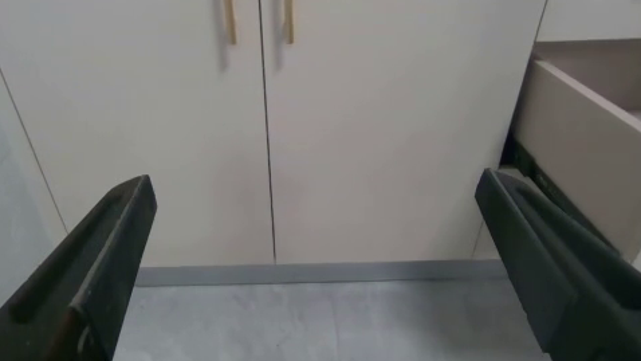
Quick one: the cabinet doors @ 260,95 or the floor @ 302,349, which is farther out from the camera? floor
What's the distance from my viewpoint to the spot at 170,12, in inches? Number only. 24.4
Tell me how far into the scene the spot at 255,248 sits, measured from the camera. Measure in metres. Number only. 0.884
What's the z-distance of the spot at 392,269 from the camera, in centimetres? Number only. 101.5
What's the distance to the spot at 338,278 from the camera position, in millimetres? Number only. 1017
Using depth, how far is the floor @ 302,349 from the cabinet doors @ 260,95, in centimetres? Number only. 51.2
